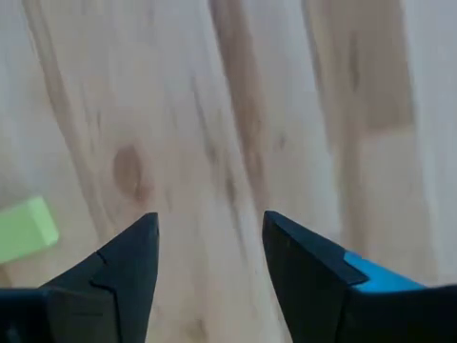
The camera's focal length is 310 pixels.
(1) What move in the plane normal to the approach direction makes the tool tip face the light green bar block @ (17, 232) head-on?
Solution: 11.5 cm left, 4.7 cm down.
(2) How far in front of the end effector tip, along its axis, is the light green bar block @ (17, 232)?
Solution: Around 7.0 cm.
